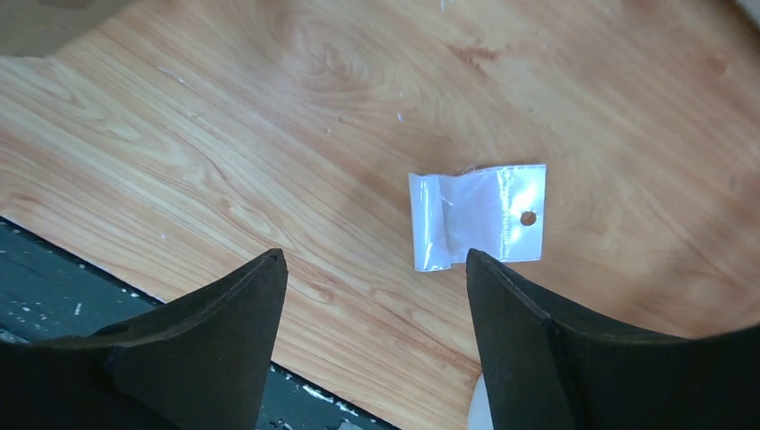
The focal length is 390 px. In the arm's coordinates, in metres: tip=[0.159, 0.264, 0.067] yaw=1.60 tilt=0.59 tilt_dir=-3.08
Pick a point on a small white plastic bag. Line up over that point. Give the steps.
Small white plastic bag: at (479, 208)
Spot straight below the gripper: (368, 217)
Offset right in the image ~ 0.056 m
Offset up in the image ~ 0.006 m
Image right, in the arm's axes = (cos(yaw), sin(yaw)) = (cos(1.60), sin(1.60)) = (-0.029, 1.000)
Image up, in the arm's axes = (-sin(yaw), cos(yaw)) = (-1.000, -0.029)
Move = offset right * image right + offset up * image up = 0.056 * (-0.029, 1.000) + 0.006 * (-1.000, -0.029) = (-0.008, 0.056) m
Target = tip + move = (0.159, 0.264) + (-0.008, 0.056) = (0.151, 0.320) m
Length of the move = sqrt((-0.008)**2 + 0.056**2) = 0.057 m
Lined up before moving (within 0.02 m)? 0.057 >= 0.02, so no
